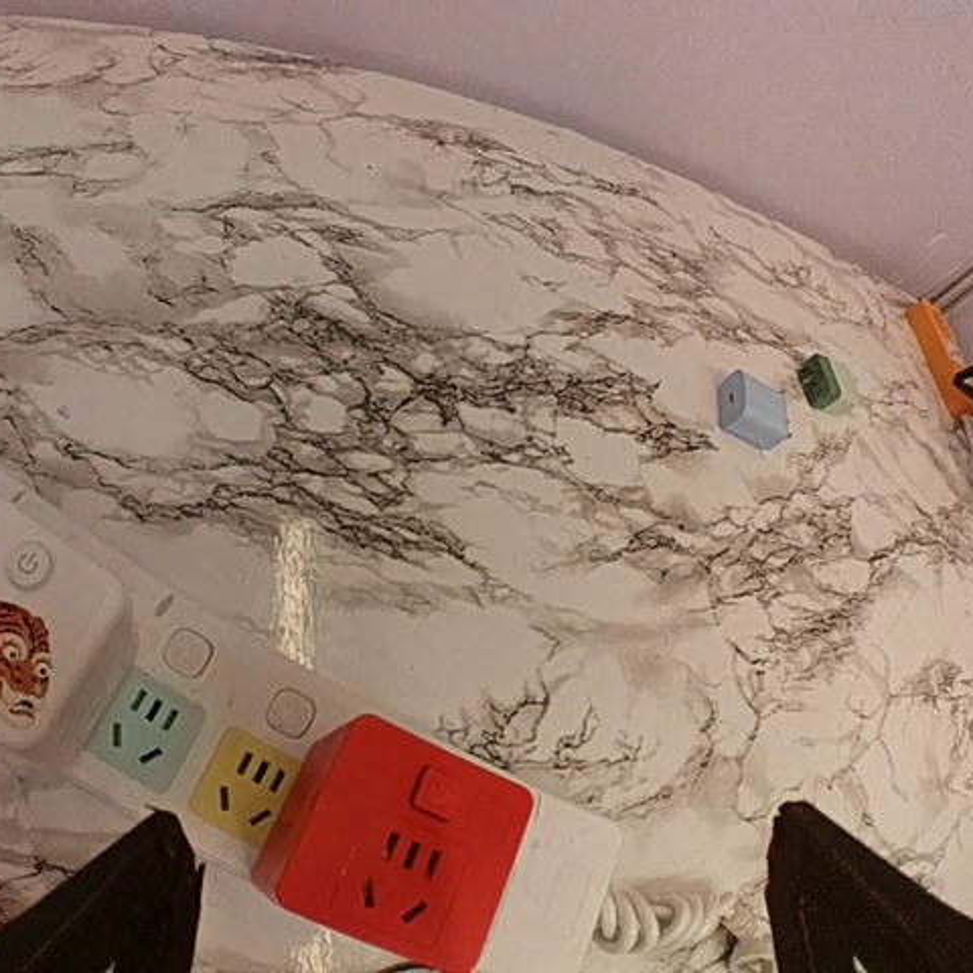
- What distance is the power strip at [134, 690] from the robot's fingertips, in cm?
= 16.2
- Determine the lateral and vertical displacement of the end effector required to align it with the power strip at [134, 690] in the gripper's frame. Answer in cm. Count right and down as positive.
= -11.6, 5.7
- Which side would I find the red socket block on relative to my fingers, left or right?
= left
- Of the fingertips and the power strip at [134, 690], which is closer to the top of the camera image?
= the power strip at [134, 690]
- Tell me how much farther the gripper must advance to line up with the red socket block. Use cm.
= 4.9
